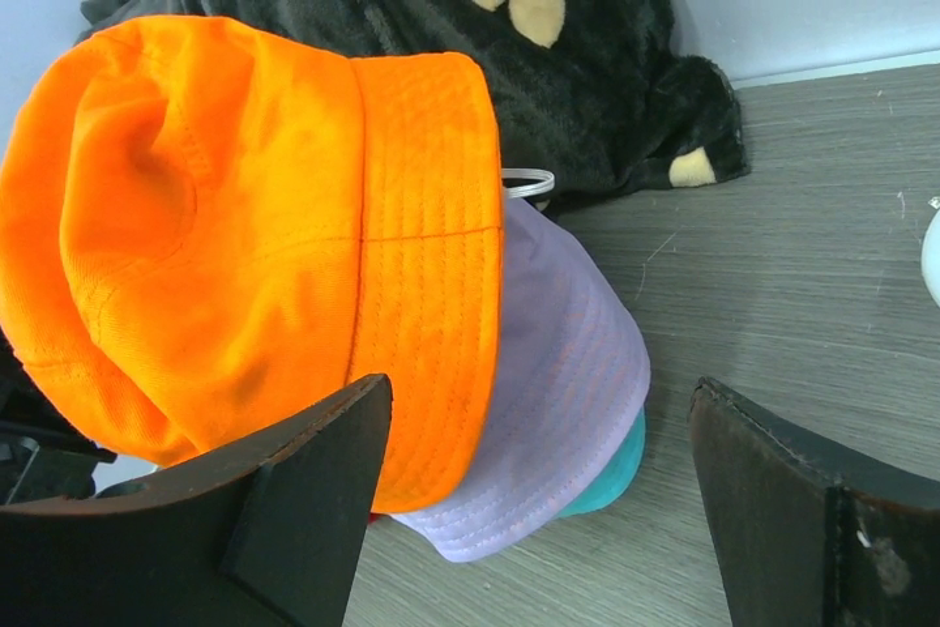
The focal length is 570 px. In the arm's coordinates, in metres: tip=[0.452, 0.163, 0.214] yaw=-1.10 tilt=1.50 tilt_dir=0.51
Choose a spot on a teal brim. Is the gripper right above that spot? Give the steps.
Teal brim: pixel (609, 486)
Where the gripper would land: (736, 546)
Error right in the image ≈ -0.041 m
Error up in the image ≈ 0.021 m
Image right, in the arm's axes = (cos(yaw), sin(yaw)) = (cos(-1.10), sin(-1.10)) = (0.454, -0.891)
Image up, in the arm's axes = (-sin(yaw), cos(yaw)) = (0.891, 0.454)
Move = error right * image right + error up * image up = -0.041 * (0.454, -0.891) + 0.021 * (0.891, 0.454) = (0.000, 0.046) m
Goal = tip + move = (0.452, 0.163) + (0.000, 0.046) = (0.452, 0.209) m
Length of the move = sqrt(0.000^2 + 0.046^2) = 0.046 m
Lined up (within 0.02 m)? 0.046 >= 0.02, so no
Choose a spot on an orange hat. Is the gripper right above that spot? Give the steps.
Orange hat: pixel (251, 190)
Where the gripper would land: (736, 546)
Error right in the image ≈ -0.094 m
Error up in the image ≈ 0.086 m
Image right, in the arm's axes = (cos(yaw), sin(yaw)) = (cos(-1.10), sin(-1.10)) = (0.454, -0.891)
Image up, in the arm's axes = (-sin(yaw), cos(yaw)) = (0.891, 0.454)
Move = error right * image right + error up * image up = -0.094 * (0.454, -0.891) + 0.086 * (0.891, 0.454) = (0.034, 0.123) m
Goal = tip + move = (0.452, 0.163) + (0.034, 0.123) = (0.486, 0.286) m
Length of the move = sqrt(0.034^2 + 0.123^2) = 0.128 m
Lined up (within 0.02 m)? 0.128 >= 0.02, so no
